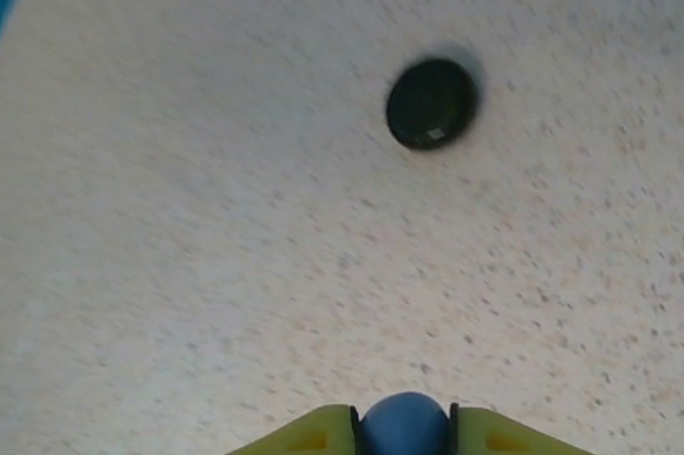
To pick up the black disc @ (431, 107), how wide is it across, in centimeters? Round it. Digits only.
5

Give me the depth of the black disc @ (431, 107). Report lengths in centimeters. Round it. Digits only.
32

